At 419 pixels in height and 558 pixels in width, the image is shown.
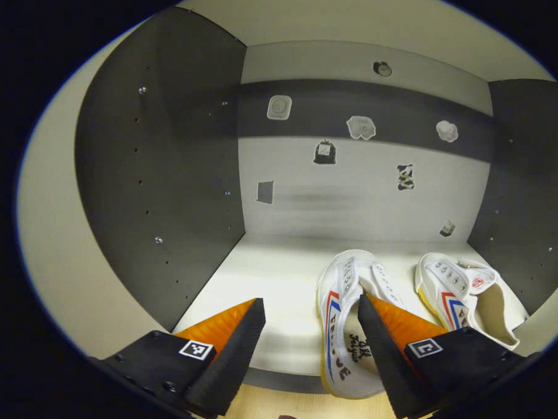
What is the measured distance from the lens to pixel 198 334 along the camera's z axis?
85mm

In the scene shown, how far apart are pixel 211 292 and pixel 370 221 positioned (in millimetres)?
305

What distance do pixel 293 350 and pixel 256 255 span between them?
0.20 meters

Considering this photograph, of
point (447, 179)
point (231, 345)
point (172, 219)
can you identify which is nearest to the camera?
point (231, 345)

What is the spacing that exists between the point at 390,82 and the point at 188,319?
1.586 feet

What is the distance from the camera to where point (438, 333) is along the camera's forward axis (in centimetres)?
5.9

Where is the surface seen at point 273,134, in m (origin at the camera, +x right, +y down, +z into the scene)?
(-0.013, -0.144, 0.316)

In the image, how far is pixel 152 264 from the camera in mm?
162

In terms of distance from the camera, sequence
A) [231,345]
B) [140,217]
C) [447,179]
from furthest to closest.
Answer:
[447,179] > [140,217] > [231,345]

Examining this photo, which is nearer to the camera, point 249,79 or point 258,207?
point 249,79

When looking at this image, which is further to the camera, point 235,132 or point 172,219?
point 235,132

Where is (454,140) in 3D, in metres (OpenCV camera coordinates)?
(0.302, -0.145, 0.223)

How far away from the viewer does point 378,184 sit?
306 mm

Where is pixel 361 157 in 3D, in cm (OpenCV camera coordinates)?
(13.3, -9.9, 29.4)

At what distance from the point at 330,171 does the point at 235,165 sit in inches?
6.62

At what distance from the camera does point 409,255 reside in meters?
0.30

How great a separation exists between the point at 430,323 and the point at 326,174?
11.49 inches

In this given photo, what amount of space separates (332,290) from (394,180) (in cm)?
24.0

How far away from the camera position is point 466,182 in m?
0.25

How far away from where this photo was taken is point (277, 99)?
28.5 cm

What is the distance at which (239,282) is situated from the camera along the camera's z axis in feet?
0.86

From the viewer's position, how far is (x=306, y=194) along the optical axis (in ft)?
1.15
